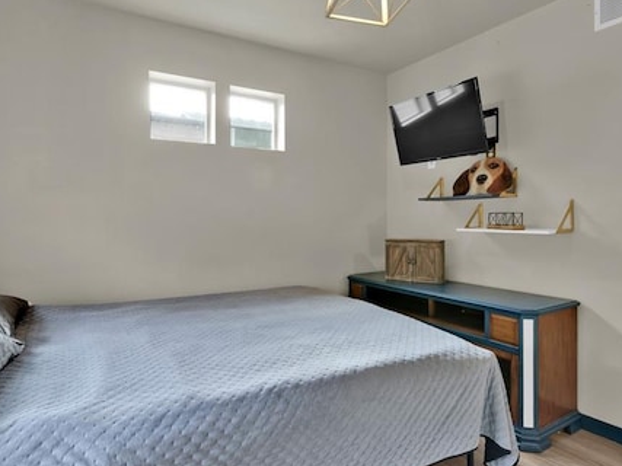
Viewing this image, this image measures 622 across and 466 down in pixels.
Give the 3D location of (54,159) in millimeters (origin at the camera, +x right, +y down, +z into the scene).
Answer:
(-1640, -474, 2628)

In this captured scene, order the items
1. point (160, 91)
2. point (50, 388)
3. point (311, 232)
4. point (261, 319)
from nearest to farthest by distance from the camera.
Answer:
point (50, 388)
point (261, 319)
point (160, 91)
point (311, 232)

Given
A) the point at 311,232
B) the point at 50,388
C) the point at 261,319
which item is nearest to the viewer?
the point at 50,388

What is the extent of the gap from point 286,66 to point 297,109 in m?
0.37

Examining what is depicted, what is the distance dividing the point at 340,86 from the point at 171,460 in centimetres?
329

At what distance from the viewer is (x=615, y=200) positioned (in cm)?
239

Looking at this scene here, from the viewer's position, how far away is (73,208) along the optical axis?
2.69 metres

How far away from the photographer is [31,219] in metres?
2.58

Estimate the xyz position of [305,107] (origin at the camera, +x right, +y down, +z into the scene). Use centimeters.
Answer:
(-5, -110, 356)

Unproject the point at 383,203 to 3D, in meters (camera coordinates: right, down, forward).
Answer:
(0.72, -0.30, 4.04)

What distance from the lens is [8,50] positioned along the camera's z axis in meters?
2.48

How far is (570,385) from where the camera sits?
255cm

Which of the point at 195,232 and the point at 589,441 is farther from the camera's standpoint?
the point at 195,232

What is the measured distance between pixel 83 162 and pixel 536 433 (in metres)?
3.22

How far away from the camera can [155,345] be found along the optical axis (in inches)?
73.2

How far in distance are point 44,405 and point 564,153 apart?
118 inches

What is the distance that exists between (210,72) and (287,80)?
2.19ft

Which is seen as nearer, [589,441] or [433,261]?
[589,441]

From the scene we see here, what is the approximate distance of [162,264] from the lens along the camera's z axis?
117 inches

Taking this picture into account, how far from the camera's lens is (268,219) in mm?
3408

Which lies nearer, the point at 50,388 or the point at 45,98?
the point at 50,388

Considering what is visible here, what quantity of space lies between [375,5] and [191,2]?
120 cm

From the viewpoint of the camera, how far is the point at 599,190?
8.09 ft
